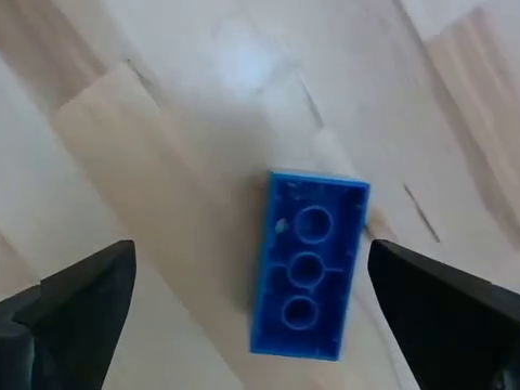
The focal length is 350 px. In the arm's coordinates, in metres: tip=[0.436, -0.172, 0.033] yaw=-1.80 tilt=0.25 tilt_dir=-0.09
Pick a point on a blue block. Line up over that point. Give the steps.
Blue block: at (316, 204)
Going straight down, the gripper lands at: (248, 234)
Gap right in the picture ≈ 0.021 m
Gap up in the picture ≈ 0.015 m
Picture right, in the arm's axes = (cos(yaw), sin(yaw)) = (cos(-1.80), sin(-1.80)) = (-0.227, -0.974)
Picture up, in the arm's axes = (-sin(yaw), cos(yaw)) = (0.974, -0.227)
Move = gap right × picture right + gap up × picture up = 0.021 × (-0.227, -0.974) + 0.015 × (0.974, -0.227) = (0.010, -0.024) m
New position = tip + move = (0.436, -0.172) + (0.010, -0.024) = (0.446, -0.196) m
Length of the move = √(0.010² + (-0.024)²) = 0.026 m
Already lined up (within 0.02 m)? 0.026 ≥ 0.02, so no
